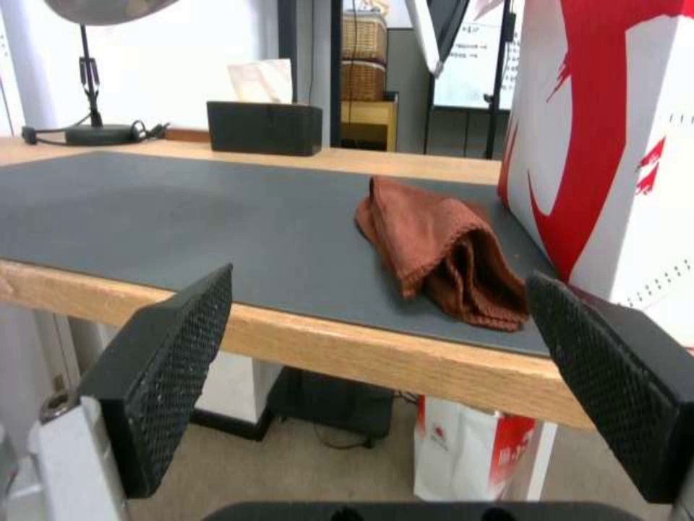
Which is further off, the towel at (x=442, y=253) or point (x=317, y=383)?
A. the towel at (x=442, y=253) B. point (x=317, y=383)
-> B
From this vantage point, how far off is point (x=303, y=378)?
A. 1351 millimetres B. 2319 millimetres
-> A
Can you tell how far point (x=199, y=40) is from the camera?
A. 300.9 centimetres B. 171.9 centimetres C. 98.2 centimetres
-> C
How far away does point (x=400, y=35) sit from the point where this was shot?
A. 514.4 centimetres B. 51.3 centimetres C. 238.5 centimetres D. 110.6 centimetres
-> C
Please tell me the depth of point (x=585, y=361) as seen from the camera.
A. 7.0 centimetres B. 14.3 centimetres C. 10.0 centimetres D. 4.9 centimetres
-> C
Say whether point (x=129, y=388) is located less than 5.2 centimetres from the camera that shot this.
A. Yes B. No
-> B
